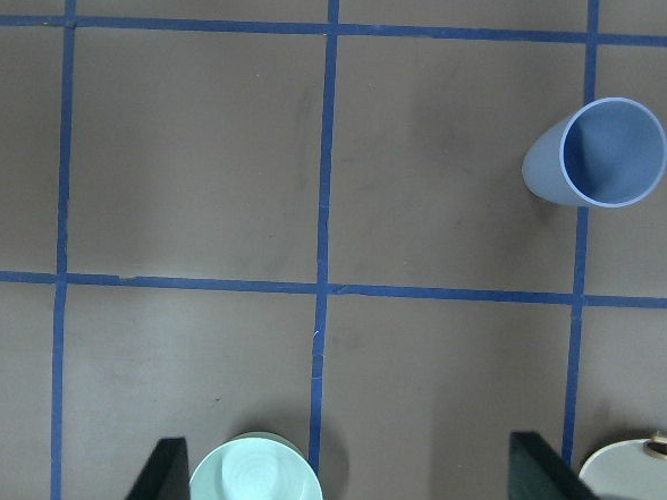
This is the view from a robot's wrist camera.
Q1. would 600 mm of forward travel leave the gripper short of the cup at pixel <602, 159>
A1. No

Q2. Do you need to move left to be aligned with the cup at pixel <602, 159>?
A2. No

